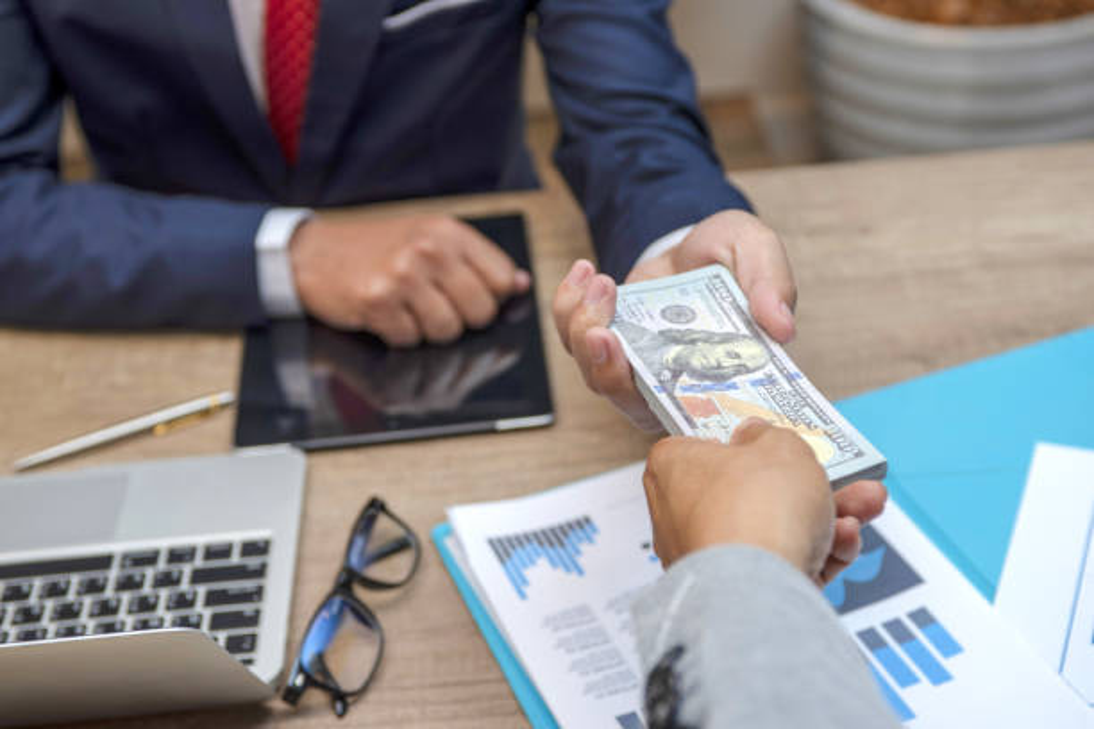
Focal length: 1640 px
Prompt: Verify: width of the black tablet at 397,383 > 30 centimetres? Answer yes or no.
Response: no

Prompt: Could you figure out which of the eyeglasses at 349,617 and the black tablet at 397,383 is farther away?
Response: the black tablet

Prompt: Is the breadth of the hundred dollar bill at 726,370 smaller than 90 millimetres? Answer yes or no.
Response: yes

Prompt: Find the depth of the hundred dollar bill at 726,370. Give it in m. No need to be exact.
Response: approximately 0.81 metres

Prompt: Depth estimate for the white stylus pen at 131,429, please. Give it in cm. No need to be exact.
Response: approximately 93 centimetres

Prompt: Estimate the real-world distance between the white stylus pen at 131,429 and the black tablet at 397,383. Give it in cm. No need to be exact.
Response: approximately 15 centimetres

